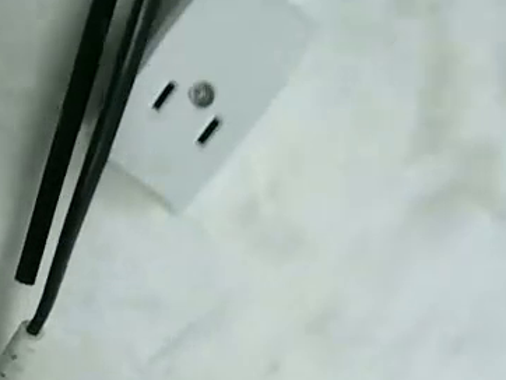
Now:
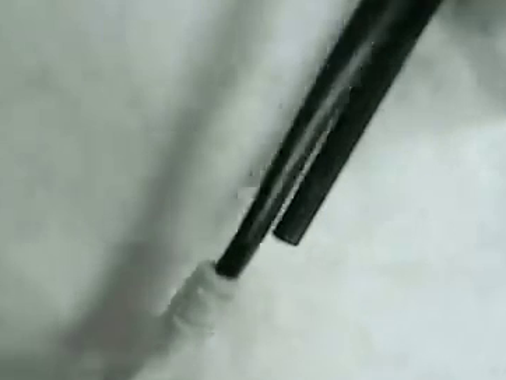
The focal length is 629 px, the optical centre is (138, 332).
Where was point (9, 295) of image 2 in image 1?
out of view
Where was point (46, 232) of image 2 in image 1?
out of view
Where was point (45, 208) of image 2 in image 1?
out of view
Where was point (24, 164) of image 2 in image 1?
out of view
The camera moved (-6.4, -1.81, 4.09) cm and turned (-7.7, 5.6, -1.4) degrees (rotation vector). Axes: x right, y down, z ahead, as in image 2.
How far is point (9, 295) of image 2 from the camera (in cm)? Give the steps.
Same point in image 1: out of view, so can't triangulate
Depth by eye ≈ 12.2 cm
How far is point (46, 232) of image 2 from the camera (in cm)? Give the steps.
Same point in image 1: out of view, so can't triangulate
Depth by eye ≈ 11.5 cm
